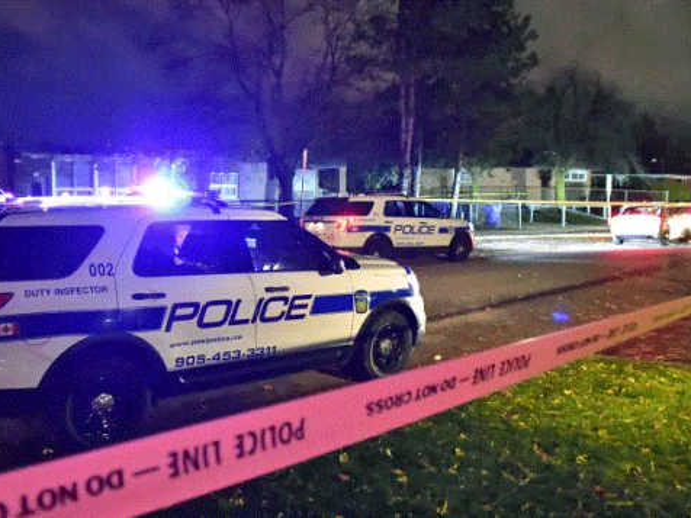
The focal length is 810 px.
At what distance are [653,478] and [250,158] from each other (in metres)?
30.5

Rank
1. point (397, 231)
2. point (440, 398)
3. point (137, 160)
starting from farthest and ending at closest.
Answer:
1. point (137, 160)
2. point (397, 231)
3. point (440, 398)

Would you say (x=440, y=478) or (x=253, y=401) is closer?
(x=440, y=478)

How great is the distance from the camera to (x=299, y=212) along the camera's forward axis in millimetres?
28865

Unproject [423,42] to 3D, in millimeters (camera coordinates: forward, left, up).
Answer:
(29909, -2858, 7962)

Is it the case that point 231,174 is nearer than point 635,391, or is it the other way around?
point 635,391

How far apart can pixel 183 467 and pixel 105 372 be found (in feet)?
6.72

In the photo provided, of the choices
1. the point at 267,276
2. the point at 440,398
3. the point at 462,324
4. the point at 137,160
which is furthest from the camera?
the point at 137,160

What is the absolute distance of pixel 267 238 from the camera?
6.93 metres

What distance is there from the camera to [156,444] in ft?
12.1

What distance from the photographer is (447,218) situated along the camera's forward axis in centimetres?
1956

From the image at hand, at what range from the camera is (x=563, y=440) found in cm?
560

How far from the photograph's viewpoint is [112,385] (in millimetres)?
5627

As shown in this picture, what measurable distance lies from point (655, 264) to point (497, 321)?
910 centimetres

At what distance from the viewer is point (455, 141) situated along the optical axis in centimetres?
3394

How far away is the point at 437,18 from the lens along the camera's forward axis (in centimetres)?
2919

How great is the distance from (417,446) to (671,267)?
14.4 metres

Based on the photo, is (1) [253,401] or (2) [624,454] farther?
(1) [253,401]

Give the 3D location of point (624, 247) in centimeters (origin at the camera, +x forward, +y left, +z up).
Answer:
(2463, -846, 35)

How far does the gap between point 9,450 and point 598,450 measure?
160 inches

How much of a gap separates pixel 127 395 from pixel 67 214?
4.38 ft

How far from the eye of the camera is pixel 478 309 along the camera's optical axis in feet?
40.0

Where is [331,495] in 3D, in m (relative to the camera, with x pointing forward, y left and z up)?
(4.68, 0.08, -1.36)
